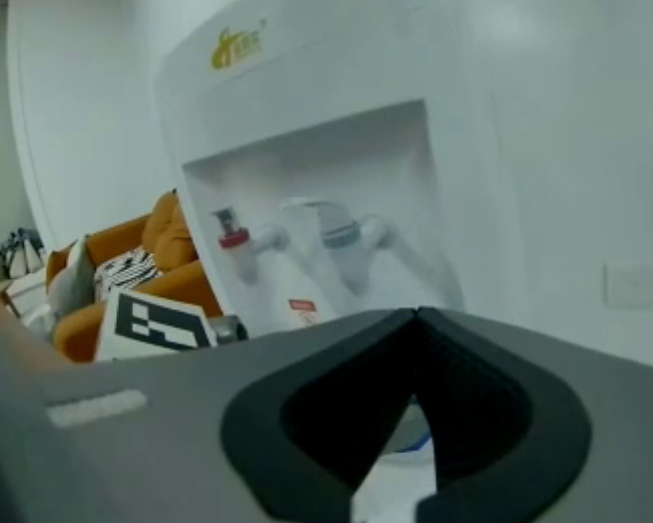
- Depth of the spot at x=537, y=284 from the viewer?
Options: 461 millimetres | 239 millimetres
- 461 millimetres
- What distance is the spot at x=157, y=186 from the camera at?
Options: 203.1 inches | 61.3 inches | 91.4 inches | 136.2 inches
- 91.4 inches
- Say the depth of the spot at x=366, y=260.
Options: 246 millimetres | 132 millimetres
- 246 millimetres
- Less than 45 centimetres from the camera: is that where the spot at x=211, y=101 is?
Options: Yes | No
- Yes
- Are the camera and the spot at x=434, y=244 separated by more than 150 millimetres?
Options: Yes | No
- Yes
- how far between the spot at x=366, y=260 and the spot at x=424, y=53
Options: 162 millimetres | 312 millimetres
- 162 millimetres
